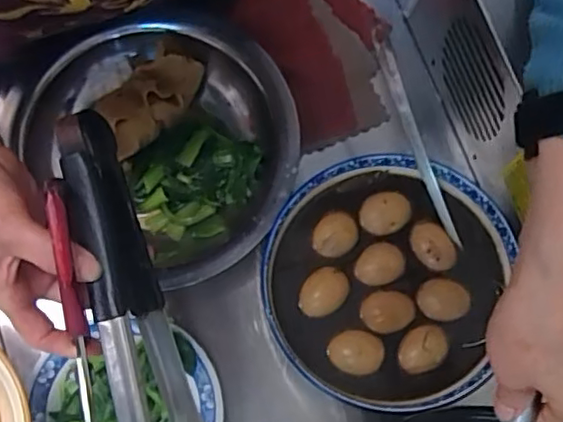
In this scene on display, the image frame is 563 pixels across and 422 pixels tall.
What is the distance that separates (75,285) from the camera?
13.63 inches

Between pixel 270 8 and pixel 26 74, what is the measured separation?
24.0cm

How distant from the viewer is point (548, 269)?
0.322m

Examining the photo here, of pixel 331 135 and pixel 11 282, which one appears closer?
pixel 11 282

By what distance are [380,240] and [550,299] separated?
9.25 inches

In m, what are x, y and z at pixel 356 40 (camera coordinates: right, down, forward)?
(0.074, -0.167, 0.641)

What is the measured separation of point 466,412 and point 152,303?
0.278 m

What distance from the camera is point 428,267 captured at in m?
0.542

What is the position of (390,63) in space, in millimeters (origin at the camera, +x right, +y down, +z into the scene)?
(92, -123, 544)

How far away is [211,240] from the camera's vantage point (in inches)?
22.54

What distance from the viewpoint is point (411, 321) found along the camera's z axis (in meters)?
0.529

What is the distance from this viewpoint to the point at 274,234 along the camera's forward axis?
52.9 cm

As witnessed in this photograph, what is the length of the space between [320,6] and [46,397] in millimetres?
460

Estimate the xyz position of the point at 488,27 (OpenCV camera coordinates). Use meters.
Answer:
(0.164, -0.143, 0.519)

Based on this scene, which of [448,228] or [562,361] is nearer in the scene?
[562,361]

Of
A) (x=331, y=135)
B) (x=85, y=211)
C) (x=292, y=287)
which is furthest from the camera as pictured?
(x=331, y=135)

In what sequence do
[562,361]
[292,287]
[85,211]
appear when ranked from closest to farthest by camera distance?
1. [562,361]
2. [85,211]
3. [292,287]

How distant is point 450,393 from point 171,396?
9.28 inches

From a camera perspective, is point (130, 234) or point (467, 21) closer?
point (130, 234)

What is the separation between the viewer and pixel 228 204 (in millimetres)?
578

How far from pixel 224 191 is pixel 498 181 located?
254mm

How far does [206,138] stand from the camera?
583 millimetres

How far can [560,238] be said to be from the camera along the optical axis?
1.049 feet
